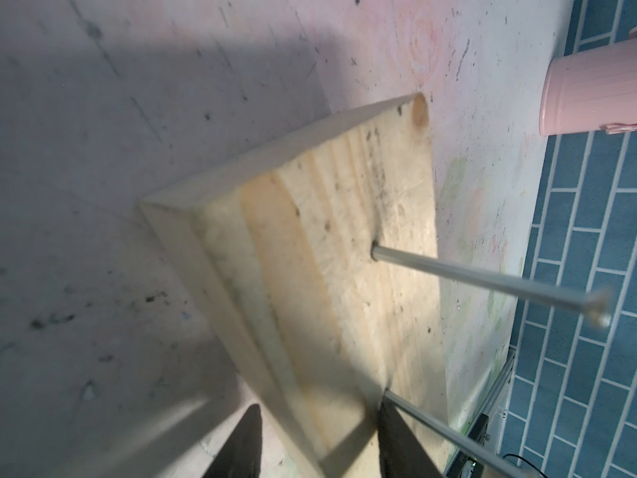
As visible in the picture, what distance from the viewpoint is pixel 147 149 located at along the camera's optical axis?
0.069 meters

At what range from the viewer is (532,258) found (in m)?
0.533

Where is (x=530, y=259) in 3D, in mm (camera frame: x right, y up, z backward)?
(425, -39, -534)

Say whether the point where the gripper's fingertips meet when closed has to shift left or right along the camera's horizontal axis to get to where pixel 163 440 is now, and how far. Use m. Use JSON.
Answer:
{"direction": "left", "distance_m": 0.047}

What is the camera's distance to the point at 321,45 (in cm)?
10.3

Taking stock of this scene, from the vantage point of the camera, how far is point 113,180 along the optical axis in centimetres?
6.5

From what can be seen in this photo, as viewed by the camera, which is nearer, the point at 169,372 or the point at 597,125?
the point at 169,372

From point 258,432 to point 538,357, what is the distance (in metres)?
0.686

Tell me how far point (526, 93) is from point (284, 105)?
34.4 centimetres

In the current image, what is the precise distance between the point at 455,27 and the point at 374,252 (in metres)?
0.170

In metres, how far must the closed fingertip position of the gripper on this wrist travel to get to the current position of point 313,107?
0.103

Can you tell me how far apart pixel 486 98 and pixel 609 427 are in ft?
2.103

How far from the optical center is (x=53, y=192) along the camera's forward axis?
0.058 meters

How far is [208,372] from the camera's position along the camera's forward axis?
0.085 meters

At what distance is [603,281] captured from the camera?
0.462 metres

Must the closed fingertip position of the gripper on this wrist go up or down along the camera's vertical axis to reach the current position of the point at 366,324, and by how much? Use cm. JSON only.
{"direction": "up", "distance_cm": 3.2}

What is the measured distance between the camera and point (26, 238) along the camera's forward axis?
5.6 cm

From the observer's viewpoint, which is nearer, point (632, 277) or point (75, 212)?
point (75, 212)

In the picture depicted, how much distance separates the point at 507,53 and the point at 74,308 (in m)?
0.336

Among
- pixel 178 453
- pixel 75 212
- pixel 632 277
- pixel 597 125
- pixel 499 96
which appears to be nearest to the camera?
pixel 75 212

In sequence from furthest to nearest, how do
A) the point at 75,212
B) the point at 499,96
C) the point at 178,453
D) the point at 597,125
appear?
1. the point at 597,125
2. the point at 499,96
3. the point at 178,453
4. the point at 75,212

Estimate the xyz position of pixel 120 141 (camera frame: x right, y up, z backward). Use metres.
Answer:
(-0.047, 0.022, -0.065)

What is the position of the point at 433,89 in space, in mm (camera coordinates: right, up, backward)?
(68, 83, -165)

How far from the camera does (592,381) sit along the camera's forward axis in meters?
0.486

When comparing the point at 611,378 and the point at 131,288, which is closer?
the point at 131,288

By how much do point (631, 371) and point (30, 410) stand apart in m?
0.742

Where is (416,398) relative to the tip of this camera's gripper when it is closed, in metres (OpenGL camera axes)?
(0.040, -0.005, -0.014)
